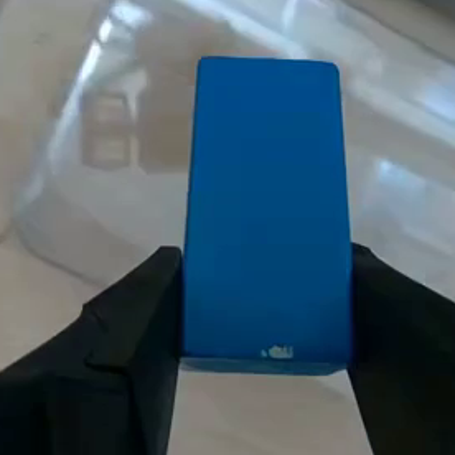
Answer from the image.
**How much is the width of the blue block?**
About 2.8cm.

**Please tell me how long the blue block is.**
About 5.8cm.

